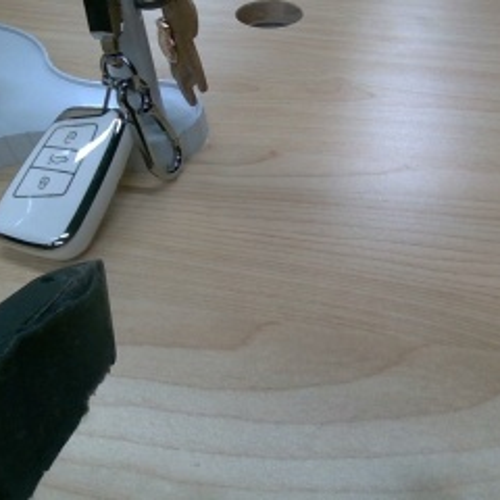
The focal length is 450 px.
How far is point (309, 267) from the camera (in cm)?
17.9
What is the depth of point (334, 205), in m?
0.20
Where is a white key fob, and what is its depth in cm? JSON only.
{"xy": [51, 209], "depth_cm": 17.2}
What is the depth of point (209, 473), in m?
0.13
